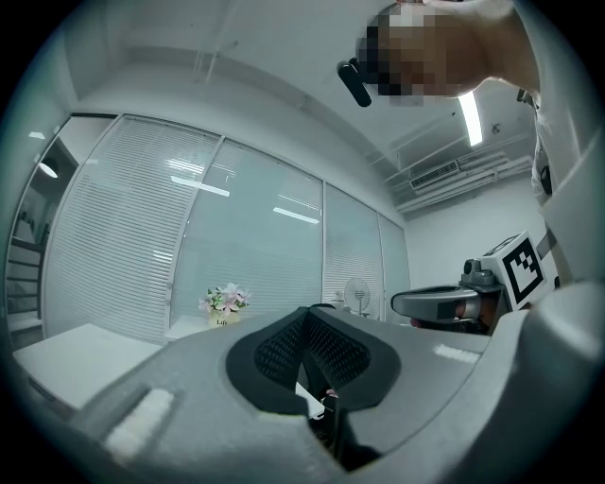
Kindly provide the distance between the point at 241,164 and the point at 278,216. In meters, please. Digits only.
Answer: 0.546
What distance is the point at 279,274 from the camera at in meters? Digits only.
Answer: 1.006
What distance is the point at 397,232 from the camera at in meters? Digits only.
Answer: 2.367
How much distance separates the camera from the point at 278,248 in meters? Digits only.
Answer: 1.053
State how much farther from the camera the point at 374,274 is than the point at 241,164. In meters, please. Digits only.
Answer: 0.610
